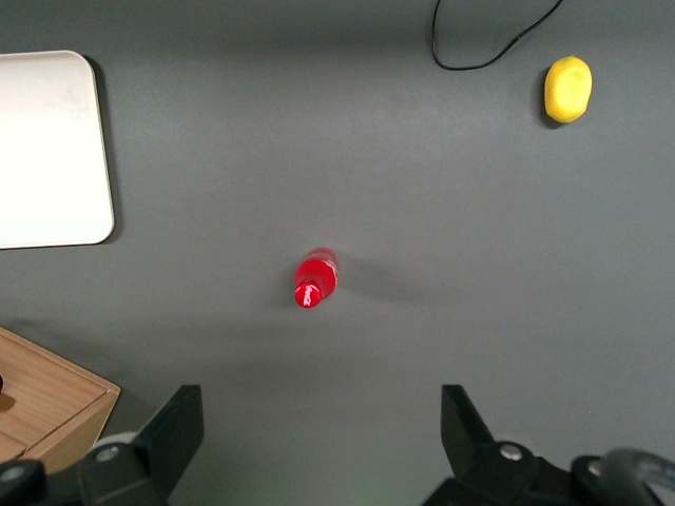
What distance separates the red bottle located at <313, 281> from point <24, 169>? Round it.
Best guess: 48 centimeters.
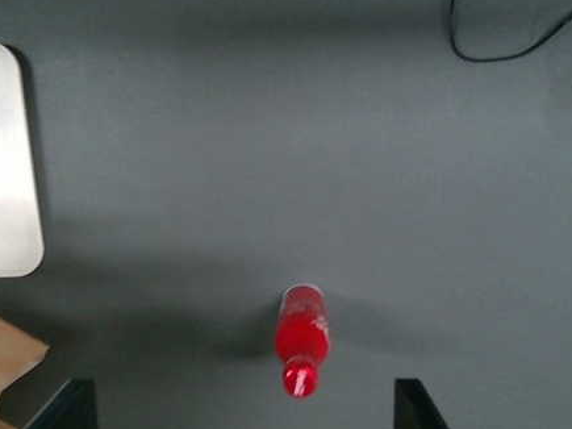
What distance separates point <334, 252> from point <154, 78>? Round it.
Best guess: 28 centimeters.
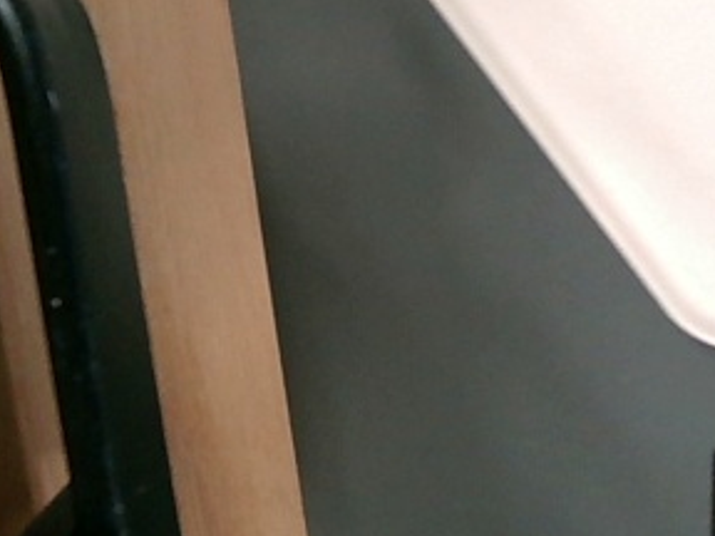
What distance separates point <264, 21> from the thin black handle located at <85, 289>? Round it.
Best guess: 30 centimeters.
